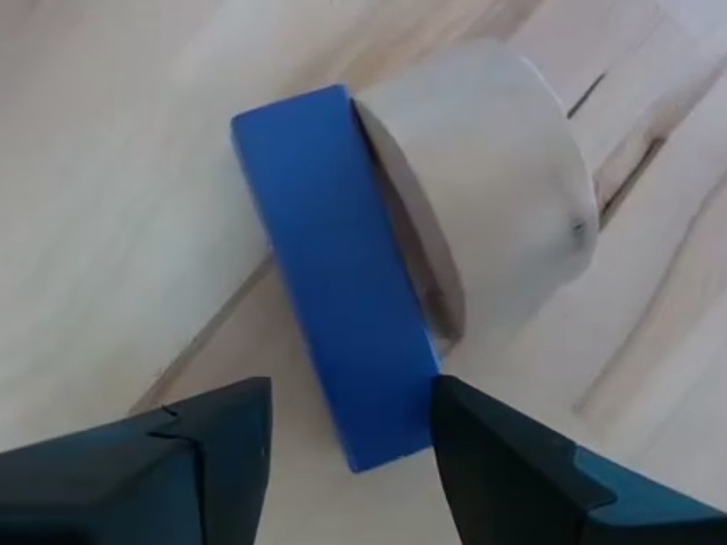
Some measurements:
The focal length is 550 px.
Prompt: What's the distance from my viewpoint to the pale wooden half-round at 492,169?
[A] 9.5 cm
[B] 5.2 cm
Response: A

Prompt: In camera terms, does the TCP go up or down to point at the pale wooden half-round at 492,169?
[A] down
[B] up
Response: B

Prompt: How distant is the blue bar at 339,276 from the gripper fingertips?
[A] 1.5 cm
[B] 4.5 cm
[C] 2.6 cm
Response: C

